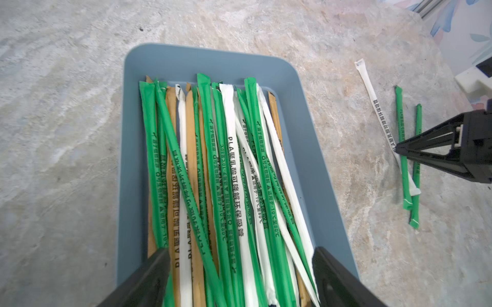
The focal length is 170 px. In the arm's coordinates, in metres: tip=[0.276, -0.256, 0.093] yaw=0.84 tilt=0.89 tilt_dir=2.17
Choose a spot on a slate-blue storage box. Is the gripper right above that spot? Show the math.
Slate-blue storage box: pixel (130, 133)
Going straight down, the gripper lands at: (223, 244)
Gap right in the image ≈ -0.086 m
Gap up in the image ≈ 0.084 m
Image right, in the arm's axes = (cos(yaw), sin(yaw)) = (cos(0.84), sin(0.84)) = (0.667, 0.745)
Image up, in the arm's axes = (-sin(yaw), cos(yaw)) = (-0.745, 0.667)
Move = gap right × image right + gap up × image up = -0.086 × (0.667, 0.745) + 0.084 × (-0.745, 0.667) = (-0.120, -0.008) m
New position = tip + move = (0.276, -0.256) + (-0.120, -0.008) = (0.156, -0.264) m
Length of the move = √((-0.120)² + (-0.008)²) = 0.120 m
Lined up (within 0.02 m)? 0.120 ≥ 0.02, so no
